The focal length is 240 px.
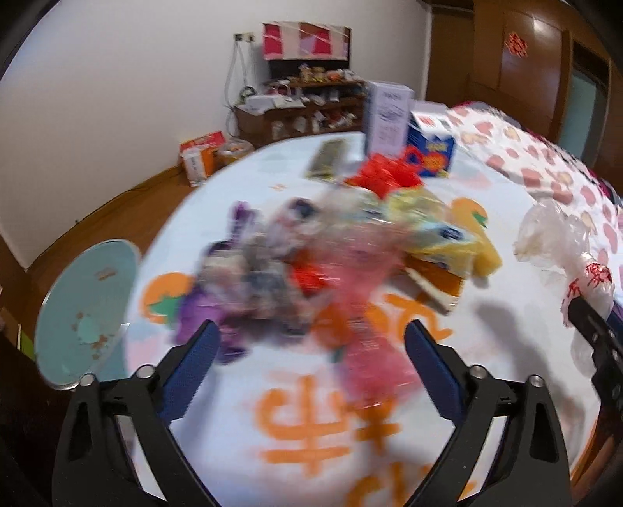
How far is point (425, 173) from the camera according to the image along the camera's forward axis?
0.32 m

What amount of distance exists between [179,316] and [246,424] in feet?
0.26

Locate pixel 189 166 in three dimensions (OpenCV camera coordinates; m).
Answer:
(-0.828, -0.609, 1.404)

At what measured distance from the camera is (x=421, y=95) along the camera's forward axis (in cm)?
314.6

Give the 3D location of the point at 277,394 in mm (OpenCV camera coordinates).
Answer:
(-21, 86, 131)

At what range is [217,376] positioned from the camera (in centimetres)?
13.6

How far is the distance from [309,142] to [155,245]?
0.30 meters

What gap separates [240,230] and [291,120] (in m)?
1.77

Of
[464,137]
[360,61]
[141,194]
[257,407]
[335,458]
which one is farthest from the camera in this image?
[360,61]

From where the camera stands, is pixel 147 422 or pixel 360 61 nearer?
pixel 147 422

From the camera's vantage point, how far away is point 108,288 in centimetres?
28.4

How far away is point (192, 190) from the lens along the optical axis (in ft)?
4.87

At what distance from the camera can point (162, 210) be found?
1.36 meters

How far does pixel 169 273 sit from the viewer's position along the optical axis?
19.4 cm

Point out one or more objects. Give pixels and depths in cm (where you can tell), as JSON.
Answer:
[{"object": "wooden TV stand", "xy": [300, 109], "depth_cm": 160.8}, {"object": "light blue trash bin", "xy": [85, 308]}]

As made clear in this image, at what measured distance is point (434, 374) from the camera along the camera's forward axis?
0.07 meters

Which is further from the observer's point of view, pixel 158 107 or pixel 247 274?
pixel 158 107

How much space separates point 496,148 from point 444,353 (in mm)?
967
